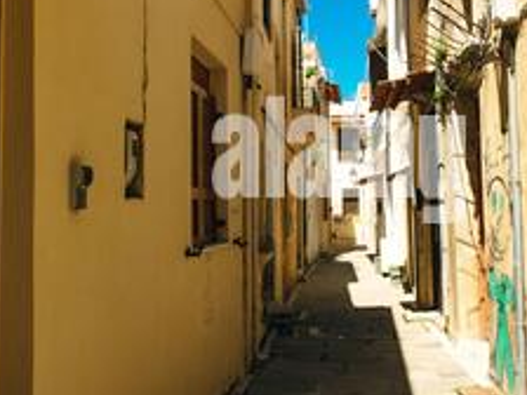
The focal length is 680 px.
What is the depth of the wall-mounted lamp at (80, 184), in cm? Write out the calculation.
Edge pixels: (81, 161), (81, 210)
Actual size ≈ 23.4 cm
Size in pixels = 210 − 161 = 49 px
Distance from the camera = focal length × actual size / size in pixels = 680 × 23.4 / 49 = 324.7 cm
